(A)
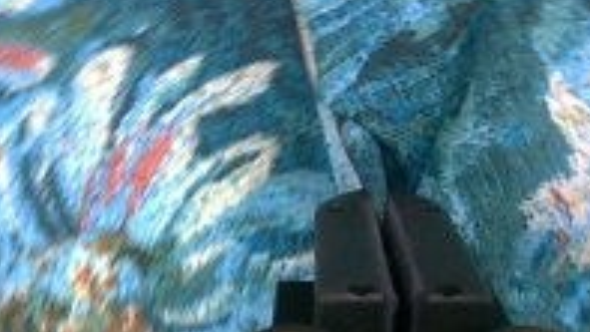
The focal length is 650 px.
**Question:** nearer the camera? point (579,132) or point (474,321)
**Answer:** point (474,321)

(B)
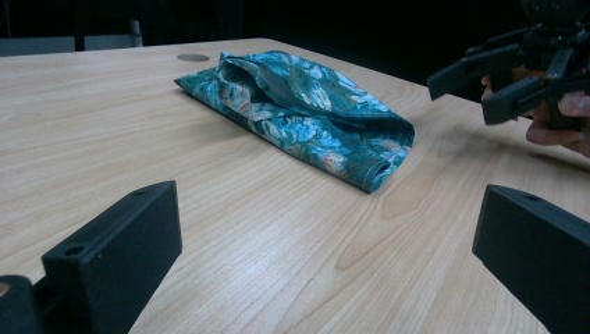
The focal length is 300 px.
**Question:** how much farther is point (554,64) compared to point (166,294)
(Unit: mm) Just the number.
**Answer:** 86

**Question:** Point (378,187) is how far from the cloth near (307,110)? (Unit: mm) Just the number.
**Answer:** 99

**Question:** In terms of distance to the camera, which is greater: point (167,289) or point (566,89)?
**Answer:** point (566,89)

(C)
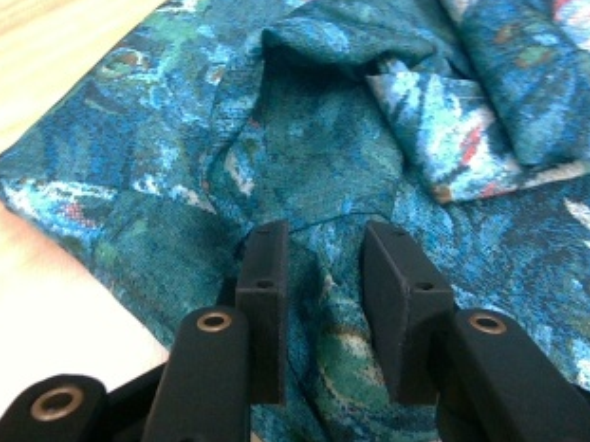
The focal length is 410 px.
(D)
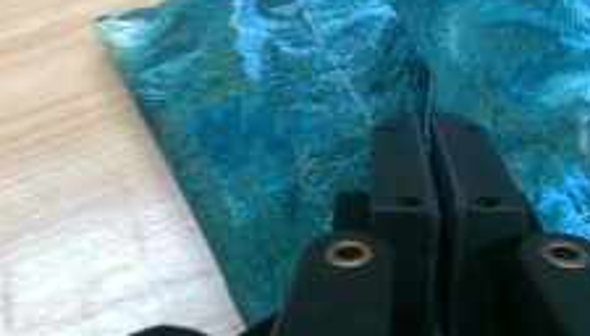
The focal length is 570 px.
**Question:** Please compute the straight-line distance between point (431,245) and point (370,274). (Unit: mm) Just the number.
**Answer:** 13

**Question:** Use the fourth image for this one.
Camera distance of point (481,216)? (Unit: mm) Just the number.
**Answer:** 71

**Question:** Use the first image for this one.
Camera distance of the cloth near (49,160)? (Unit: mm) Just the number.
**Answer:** 118

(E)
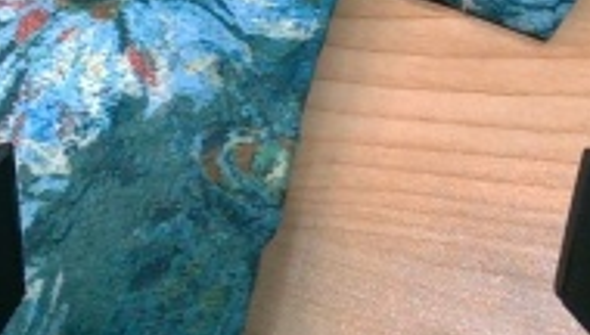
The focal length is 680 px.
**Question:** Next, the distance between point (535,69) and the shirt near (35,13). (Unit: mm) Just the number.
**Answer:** 117

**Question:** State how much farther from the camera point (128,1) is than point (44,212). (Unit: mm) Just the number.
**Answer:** 32

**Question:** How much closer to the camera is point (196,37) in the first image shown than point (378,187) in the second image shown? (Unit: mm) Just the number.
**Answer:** 101

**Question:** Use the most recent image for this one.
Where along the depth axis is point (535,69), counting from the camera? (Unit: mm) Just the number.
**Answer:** 158

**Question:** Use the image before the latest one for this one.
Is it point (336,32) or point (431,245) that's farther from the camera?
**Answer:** point (336,32)

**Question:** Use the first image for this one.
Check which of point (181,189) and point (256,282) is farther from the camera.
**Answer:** point (181,189)

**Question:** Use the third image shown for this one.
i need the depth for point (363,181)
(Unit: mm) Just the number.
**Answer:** 104

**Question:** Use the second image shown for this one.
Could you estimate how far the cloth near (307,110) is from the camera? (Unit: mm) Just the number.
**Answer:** 280

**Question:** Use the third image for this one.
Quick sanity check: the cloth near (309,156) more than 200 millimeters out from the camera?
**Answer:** no

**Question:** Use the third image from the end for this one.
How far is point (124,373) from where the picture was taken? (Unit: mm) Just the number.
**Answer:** 104

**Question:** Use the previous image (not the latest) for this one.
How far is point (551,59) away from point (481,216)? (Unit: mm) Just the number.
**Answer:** 80

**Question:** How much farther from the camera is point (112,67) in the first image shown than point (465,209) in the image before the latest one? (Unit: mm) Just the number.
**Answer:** 53

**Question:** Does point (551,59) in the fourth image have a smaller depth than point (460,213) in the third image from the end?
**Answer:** no

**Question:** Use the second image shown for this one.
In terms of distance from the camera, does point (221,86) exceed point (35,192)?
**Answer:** yes

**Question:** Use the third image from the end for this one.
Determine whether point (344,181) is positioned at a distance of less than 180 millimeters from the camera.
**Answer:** yes

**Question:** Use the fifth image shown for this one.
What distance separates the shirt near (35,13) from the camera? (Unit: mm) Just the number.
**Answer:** 155

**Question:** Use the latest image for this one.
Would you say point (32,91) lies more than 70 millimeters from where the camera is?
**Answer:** yes

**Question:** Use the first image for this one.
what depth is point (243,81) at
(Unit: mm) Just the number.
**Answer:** 119

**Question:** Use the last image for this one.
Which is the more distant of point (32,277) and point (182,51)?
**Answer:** point (182,51)

